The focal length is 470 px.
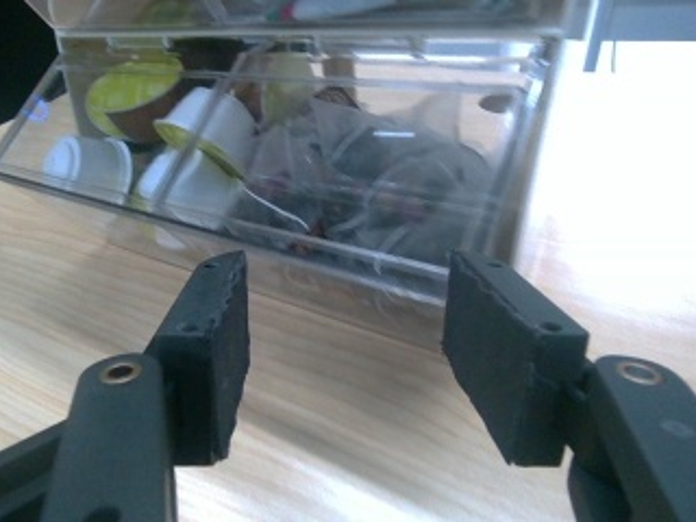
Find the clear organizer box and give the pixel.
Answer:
(501, 196)

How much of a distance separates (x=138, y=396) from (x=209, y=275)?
0.115 feet

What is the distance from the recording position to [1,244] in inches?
12.86

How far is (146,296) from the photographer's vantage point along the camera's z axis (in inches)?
10.49

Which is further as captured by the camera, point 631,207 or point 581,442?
point 631,207

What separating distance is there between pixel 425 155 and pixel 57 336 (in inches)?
8.51

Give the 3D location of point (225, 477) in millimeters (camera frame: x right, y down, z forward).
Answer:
(-48, 84, 181)

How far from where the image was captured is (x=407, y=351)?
0.726 feet

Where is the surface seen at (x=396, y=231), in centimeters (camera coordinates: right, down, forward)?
(1.8, -1.1, 18.5)

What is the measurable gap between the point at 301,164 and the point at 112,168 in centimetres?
12.9

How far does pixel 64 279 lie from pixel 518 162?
273 millimetres

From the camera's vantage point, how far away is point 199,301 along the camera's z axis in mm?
81

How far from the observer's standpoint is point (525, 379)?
0.076 meters

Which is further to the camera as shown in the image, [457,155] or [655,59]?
[655,59]

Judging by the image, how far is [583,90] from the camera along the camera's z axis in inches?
16.72

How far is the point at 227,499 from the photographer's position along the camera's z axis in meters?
0.174

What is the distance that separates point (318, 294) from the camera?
0.730 feet

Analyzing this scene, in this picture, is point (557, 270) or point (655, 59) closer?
point (557, 270)
